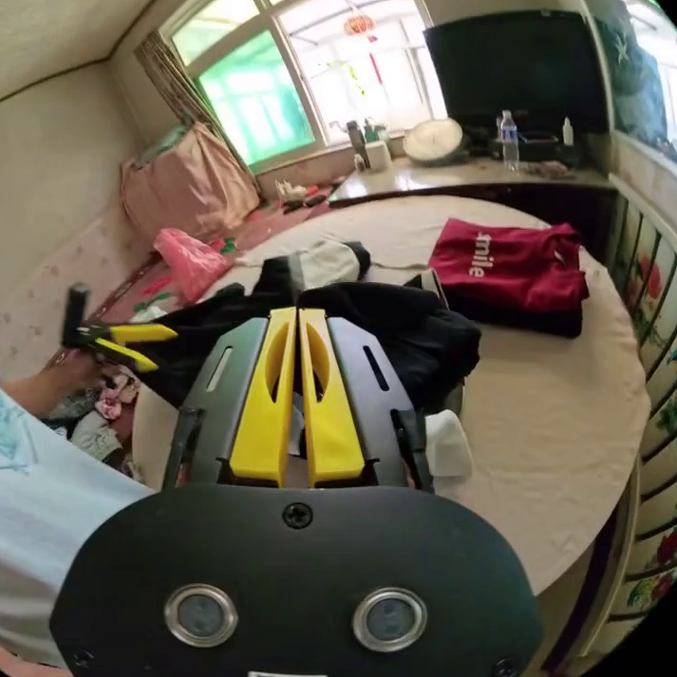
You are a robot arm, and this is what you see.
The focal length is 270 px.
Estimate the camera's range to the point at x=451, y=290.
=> ~48 centimetres
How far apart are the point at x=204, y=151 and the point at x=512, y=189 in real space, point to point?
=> ~189 centimetres
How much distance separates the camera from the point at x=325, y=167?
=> ~154 centimetres
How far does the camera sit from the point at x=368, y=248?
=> ~78 centimetres
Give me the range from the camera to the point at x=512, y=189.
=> ~80 centimetres
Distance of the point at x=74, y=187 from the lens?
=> ~123 centimetres
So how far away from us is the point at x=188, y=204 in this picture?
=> ~156 centimetres
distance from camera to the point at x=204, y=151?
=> ~142 centimetres
